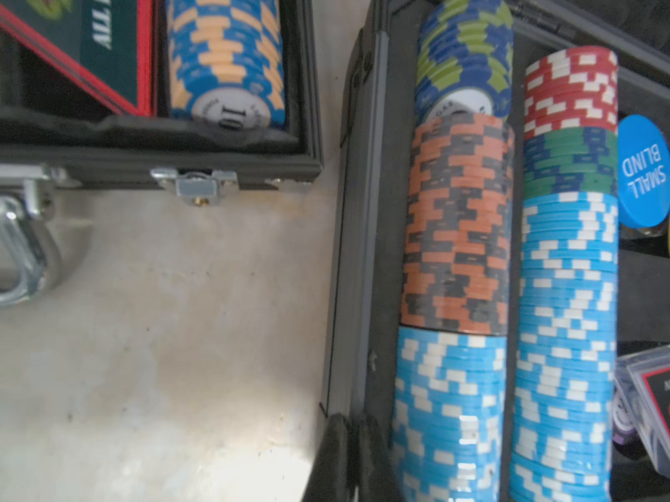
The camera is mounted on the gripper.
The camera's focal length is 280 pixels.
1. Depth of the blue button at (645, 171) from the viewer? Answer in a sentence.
The distance from the camera to the blue button at (645, 171) is 0.159 m.
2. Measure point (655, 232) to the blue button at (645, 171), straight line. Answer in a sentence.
The segment joining point (655, 232) and the blue button at (645, 171) has a length of 0.035 m.
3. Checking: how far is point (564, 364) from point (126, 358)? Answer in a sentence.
The direct distance between point (564, 364) and point (126, 358) works out to 0.177 m.
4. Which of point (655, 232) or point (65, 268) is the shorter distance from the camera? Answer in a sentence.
Point (655, 232) and point (65, 268) differ in depth, and the closer of them is point (65, 268).
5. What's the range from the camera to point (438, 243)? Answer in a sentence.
From the lens, point (438, 243) is about 0.103 m away.
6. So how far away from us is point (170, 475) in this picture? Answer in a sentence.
The z-distance from the camera to point (170, 475) is 0.115 m.
